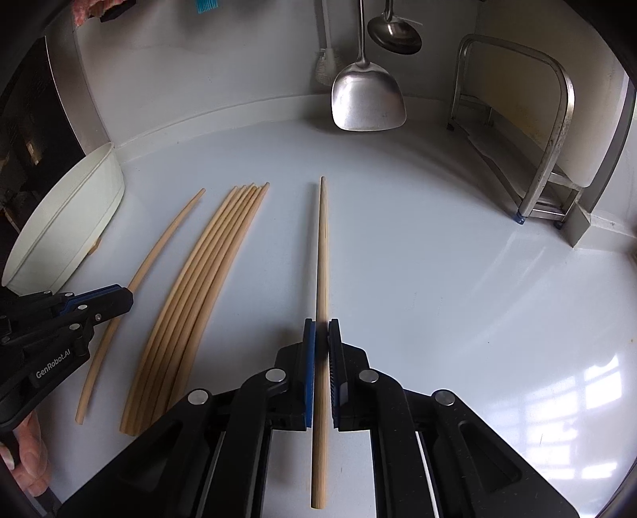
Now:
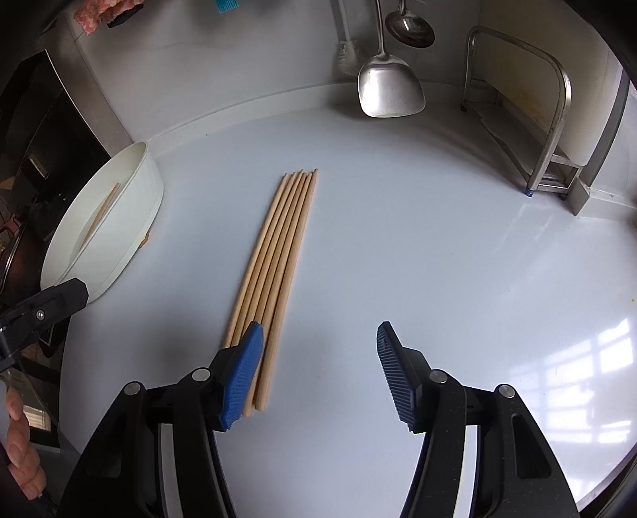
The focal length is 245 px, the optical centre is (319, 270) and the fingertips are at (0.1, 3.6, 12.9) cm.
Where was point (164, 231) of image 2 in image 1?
[116, 239]
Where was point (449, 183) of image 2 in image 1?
[426, 206]
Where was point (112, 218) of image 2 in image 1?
[63, 218]
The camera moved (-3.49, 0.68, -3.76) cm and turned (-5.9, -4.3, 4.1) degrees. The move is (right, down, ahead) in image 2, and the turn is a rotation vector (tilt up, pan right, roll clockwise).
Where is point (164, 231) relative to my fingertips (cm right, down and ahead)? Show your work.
In image 1: (116, 239)
Lens distortion: too large to triangulate
Estimated depth ≈ 26.6 cm
Right of the camera ≈ -19.9 cm
Down from the camera ≈ -5.0 cm
From the fingertips = (right, down, depth) - fingertips = (-19.9, -5.0, 26.6) - (0.1, 3.6, 12.9) = (-20.0, -8.6, 13.7) cm
Is that point where the fingertips would close? no
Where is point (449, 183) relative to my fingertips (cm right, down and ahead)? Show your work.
In image 1: (426, 206)
Lens distortion: too large to triangulate
Estimated depth ≈ 22.0 cm
Right of the camera ≈ 13.7 cm
Down from the camera ≈ -9.1 cm
From the fingertips = (right, down, depth) - fingertips = (13.7, -9.1, 22.0) - (0.1, 3.6, 12.9) = (13.6, -12.7, 9.1) cm
Is that point where the fingertips would close? no
